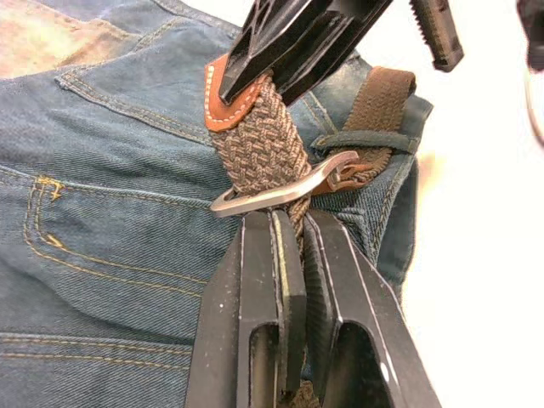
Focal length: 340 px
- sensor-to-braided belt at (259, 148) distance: 0.100 m
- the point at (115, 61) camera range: 0.244 m
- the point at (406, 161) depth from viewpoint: 0.157 m
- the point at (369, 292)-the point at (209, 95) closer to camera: the point at (369, 292)
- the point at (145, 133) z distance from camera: 0.190 m
